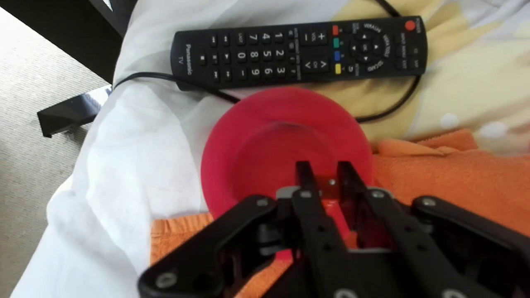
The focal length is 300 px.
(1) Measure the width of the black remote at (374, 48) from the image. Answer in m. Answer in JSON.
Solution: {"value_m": 0.05}
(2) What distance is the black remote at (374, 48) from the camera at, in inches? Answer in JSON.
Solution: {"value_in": 10}
